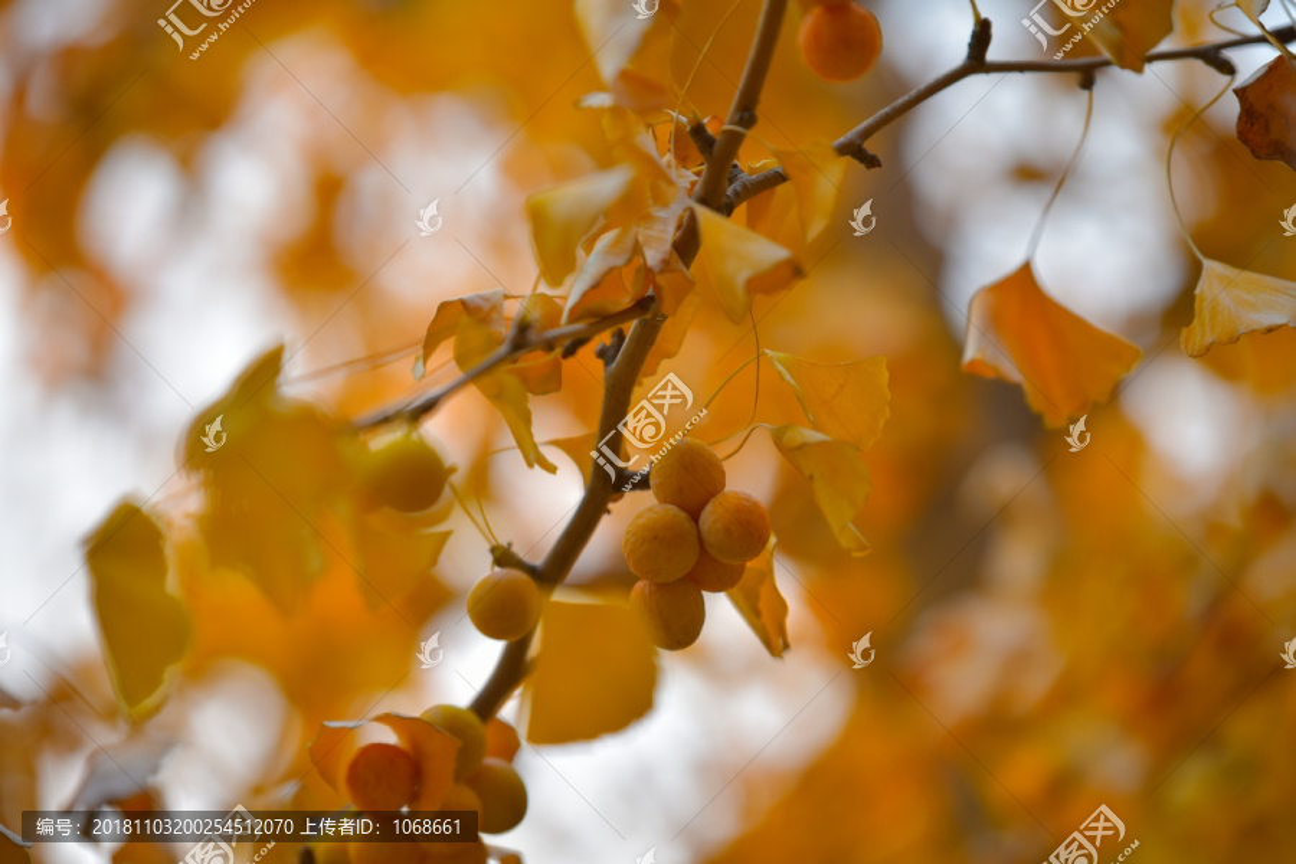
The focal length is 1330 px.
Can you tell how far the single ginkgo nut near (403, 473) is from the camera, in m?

~0.388 meters

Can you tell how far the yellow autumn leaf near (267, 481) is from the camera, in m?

~0.392 meters

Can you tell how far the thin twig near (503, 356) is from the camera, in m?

~0.361 meters

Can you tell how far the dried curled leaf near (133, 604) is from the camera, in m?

~0.401 meters

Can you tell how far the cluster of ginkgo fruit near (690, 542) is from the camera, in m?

~0.391 meters

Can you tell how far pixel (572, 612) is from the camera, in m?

~0.465 meters

